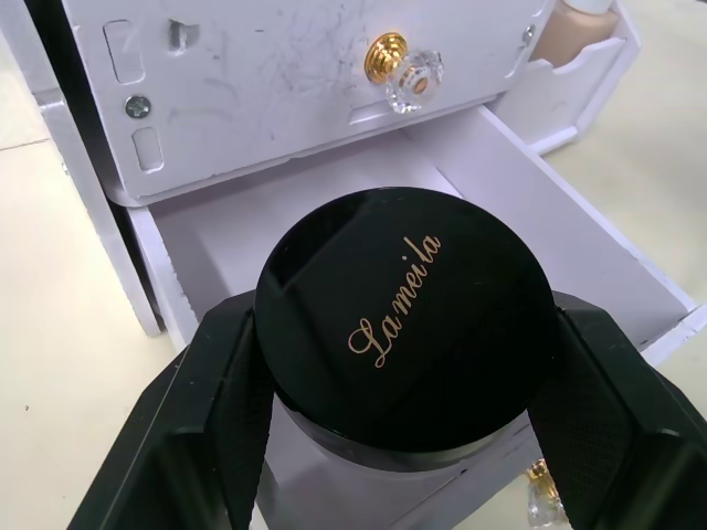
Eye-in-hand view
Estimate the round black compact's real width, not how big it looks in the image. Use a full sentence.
A gripper closing on the round black compact needs an opening of about 2.0 in.
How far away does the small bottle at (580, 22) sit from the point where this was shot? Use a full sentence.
The small bottle at (580, 22) has a depth from the camera of 9.0 in.
